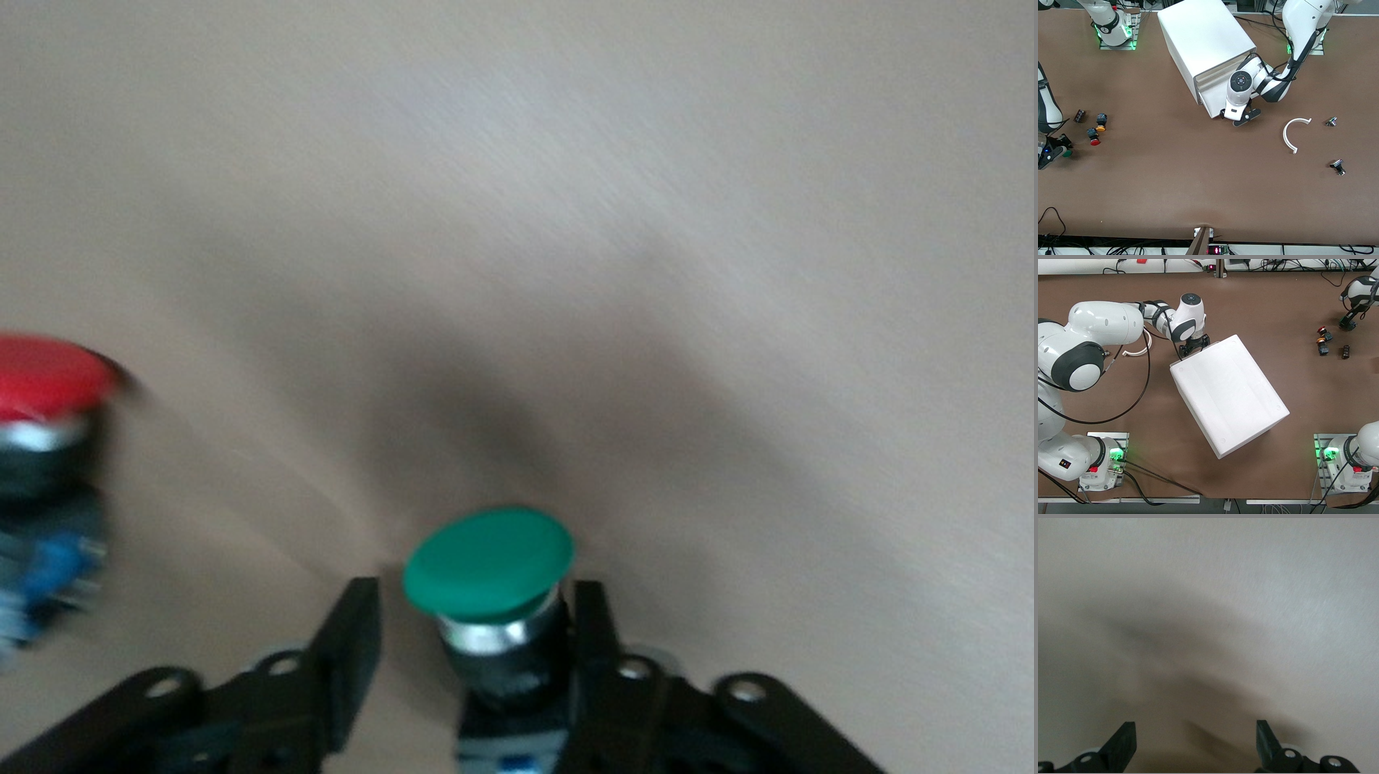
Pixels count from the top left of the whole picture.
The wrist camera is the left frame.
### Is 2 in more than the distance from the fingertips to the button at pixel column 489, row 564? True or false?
True

